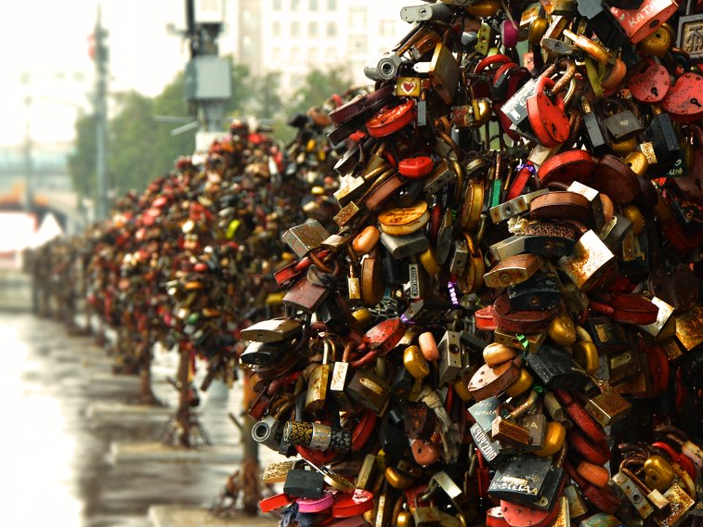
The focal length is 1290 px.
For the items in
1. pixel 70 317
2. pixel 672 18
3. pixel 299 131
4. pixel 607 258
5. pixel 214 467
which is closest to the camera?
pixel 607 258

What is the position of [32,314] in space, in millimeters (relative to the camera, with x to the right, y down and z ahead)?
(-508, 81, 2055)

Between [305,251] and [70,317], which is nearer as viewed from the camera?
[305,251]

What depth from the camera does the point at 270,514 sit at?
11.6 m

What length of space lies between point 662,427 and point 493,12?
4.32 feet

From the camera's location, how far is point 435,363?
3.90 metres

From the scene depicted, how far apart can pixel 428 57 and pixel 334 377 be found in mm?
1006

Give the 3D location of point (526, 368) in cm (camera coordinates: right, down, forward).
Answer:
(42, 25, 306)

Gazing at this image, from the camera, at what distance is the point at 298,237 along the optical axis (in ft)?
13.2

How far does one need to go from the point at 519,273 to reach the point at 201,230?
9.32 meters

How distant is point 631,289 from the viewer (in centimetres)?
326

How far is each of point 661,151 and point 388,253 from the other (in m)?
0.95

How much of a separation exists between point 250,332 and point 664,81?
55.2 inches

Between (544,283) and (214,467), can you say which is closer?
(544,283)

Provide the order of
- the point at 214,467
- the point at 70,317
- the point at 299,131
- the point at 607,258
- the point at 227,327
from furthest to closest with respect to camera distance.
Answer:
the point at 70,317
the point at 214,467
the point at 227,327
the point at 299,131
the point at 607,258

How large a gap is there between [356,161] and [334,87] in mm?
42961

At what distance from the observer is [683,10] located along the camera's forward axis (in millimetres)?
3474

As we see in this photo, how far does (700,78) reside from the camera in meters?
3.32

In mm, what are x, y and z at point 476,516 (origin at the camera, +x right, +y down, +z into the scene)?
(378, 763, 3865)

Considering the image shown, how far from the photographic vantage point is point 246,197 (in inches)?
426

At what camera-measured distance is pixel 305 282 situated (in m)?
4.08

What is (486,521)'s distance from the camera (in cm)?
374
